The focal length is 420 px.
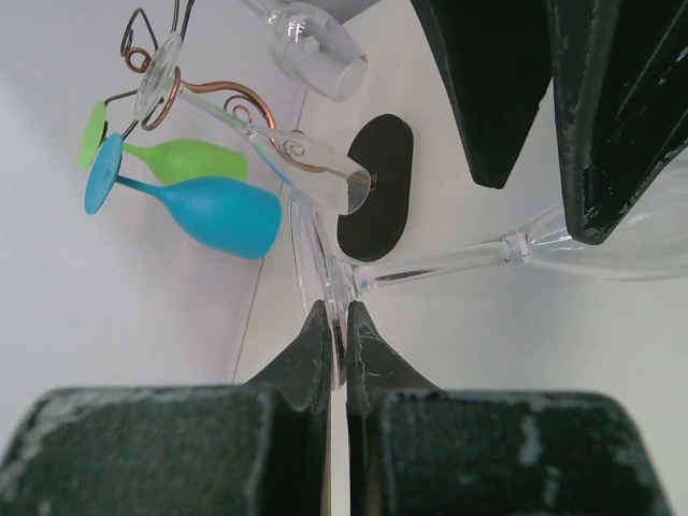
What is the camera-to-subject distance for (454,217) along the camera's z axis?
492 millimetres

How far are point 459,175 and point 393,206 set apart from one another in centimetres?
9.4

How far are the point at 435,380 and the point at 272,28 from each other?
38.7 centimetres

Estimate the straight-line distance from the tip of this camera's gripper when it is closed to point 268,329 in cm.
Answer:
59.8

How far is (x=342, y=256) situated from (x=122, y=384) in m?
0.41

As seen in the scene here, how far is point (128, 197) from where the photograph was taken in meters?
0.68

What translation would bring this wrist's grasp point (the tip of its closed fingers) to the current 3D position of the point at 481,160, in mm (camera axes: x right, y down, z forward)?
(53, -56, 10)

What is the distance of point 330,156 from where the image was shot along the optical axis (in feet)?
1.30

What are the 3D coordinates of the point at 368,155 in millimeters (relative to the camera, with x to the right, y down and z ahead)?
(31, -154, 624)

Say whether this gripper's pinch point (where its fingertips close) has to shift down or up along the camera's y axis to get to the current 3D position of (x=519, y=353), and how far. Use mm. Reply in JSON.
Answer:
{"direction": "down", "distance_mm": 70}

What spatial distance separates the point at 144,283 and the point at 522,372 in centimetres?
59.0

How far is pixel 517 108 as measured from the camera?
15.4cm

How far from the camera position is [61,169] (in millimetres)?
613

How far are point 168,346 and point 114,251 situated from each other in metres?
0.18

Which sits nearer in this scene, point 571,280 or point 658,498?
point 658,498

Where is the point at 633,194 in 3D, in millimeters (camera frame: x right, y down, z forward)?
(80, -18, 116)

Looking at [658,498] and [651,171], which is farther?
[651,171]

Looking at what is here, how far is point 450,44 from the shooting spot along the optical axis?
136mm

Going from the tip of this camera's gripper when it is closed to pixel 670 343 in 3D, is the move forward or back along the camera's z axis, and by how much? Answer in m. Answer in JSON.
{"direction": "forward", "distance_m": 0.161}

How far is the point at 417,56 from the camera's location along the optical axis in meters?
0.62

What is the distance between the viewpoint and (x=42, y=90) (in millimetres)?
596

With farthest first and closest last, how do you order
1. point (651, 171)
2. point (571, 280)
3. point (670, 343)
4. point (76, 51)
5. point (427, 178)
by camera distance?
point (76, 51) → point (427, 178) → point (571, 280) → point (670, 343) → point (651, 171)

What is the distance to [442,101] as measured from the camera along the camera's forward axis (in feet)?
1.83

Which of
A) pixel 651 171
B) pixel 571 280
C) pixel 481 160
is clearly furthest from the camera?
pixel 571 280

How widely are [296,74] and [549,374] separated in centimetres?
36.8

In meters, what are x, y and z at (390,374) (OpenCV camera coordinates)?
(0.009, 0.023, 0.083)

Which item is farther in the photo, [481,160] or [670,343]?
[670,343]
